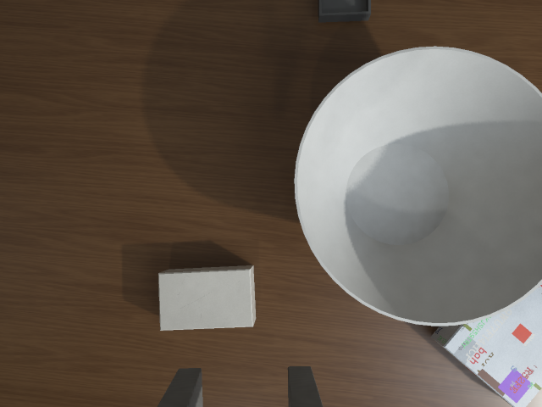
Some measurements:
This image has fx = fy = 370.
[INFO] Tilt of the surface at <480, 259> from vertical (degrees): 29
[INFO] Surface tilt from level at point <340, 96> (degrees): 64
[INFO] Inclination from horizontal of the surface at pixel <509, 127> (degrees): 62
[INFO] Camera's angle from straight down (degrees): 4
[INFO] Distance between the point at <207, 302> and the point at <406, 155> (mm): 183
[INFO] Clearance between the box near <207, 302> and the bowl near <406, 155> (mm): 64
